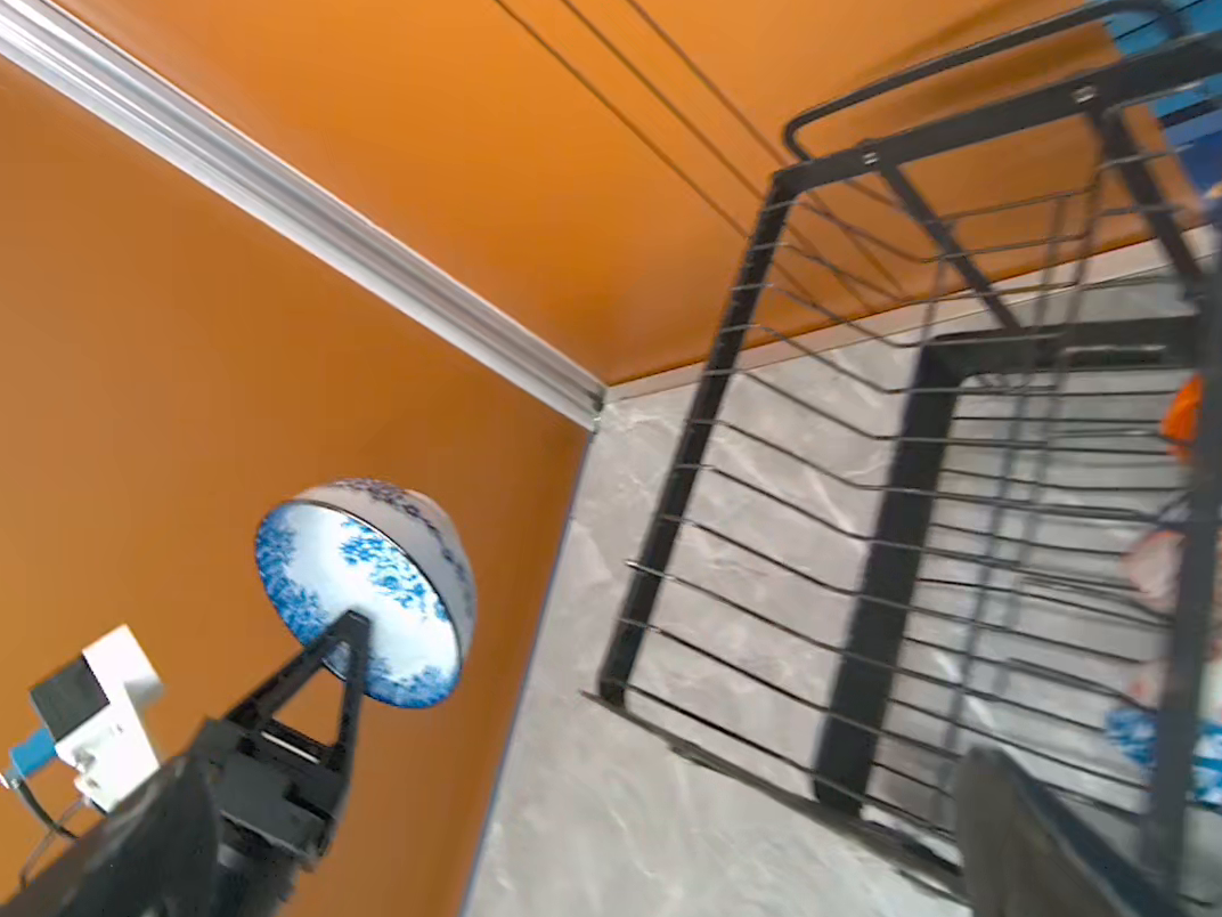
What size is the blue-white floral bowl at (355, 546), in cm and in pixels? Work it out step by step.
Actual size ≈ 11.8 cm
Edges: (320, 485), (438, 702)
Apparent size = √((438 - 320)² + (702 - 485)²) = 247 px
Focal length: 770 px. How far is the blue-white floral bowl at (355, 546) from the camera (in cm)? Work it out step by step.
Distance from the camera = focal length · actual size / apparent size = 770 · 11.8 / 247 = 36.8 cm
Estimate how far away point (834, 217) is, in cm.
58.7
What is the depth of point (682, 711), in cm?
59.3
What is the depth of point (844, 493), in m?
0.590
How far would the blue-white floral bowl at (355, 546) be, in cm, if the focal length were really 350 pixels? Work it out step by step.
Distance from the camera = focal length · actual size / apparent size = 350 · 11.8 / 247 = 16.7 cm
